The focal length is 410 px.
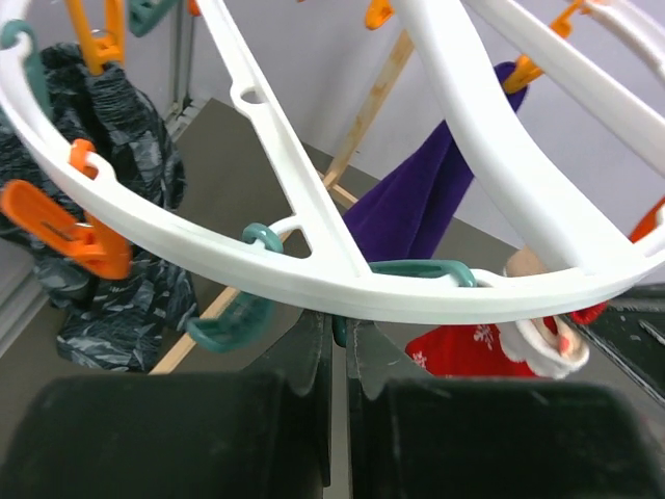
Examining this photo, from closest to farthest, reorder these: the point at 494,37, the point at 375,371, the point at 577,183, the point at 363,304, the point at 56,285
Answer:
1. the point at 375,371
2. the point at 363,304
3. the point at 56,285
4. the point at 494,37
5. the point at 577,183

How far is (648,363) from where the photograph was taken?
200mm

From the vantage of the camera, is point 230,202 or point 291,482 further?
point 230,202

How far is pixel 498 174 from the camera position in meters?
0.137

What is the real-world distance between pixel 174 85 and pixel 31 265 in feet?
1.141

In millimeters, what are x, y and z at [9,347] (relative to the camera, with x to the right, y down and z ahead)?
(-361, 107, 442)

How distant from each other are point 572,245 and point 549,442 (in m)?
0.109

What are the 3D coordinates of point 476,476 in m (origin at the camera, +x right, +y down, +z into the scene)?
(0.010, 0.016, 0.029)

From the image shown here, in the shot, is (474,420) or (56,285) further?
(56,285)

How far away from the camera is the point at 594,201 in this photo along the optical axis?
2.314ft

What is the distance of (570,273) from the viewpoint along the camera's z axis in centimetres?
11.8

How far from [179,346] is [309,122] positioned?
1.454 ft

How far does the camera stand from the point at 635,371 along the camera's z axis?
0.668 feet

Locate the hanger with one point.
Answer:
[187, 244]

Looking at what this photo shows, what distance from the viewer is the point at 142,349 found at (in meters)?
0.465

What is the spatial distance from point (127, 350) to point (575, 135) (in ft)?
2.276

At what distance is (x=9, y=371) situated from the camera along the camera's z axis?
431 millimetres

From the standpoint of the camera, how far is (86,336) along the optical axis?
44.9 centimetres
